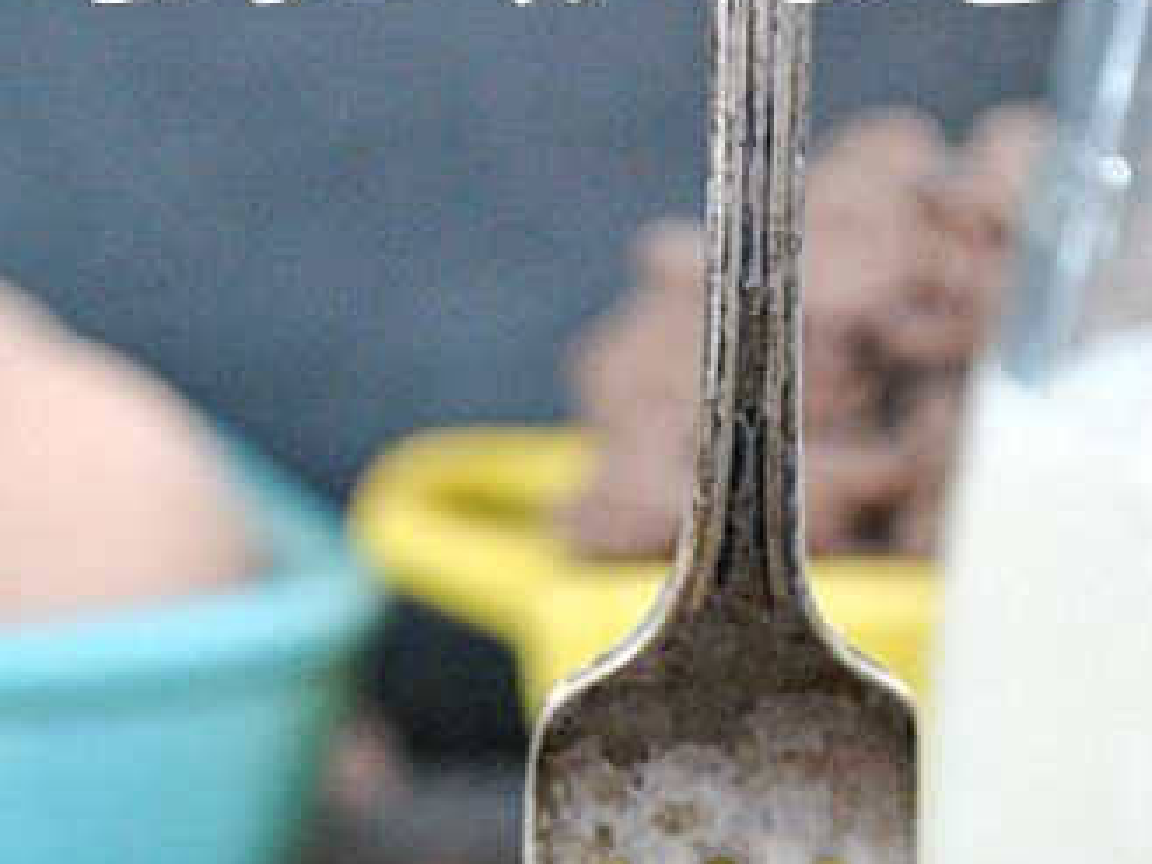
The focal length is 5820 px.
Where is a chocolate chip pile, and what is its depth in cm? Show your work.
Position in the image: (859, 341)
Opposite edges: (576, 547), (1045, 138)
Span in pixels = sqrt((1045 - 576)^2 + (547 - 138)^2) = 622 px
Physical span ≈ 6.5 cm
Depth = focal length * physical span / span in pixels = 5820 * 6.5 / 622 = 60.8 cm
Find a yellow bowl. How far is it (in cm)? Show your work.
Position in the image: (540, 585)
Opposite edges: (351, 508), (926, 641)
Span in pixels = sqrt((926 - 351)^2 + (641 - 508)^2) = 590 px
Physical span ≈ 6.4 cm
Depth = focal length * physical span / span in pixels = 5820 * 6.4 / 590 = 63.1 cm
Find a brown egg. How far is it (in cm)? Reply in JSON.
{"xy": [29, 501], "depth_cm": 64.4}
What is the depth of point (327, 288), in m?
0.754
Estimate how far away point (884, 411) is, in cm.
60.9
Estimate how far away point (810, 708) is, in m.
0.422
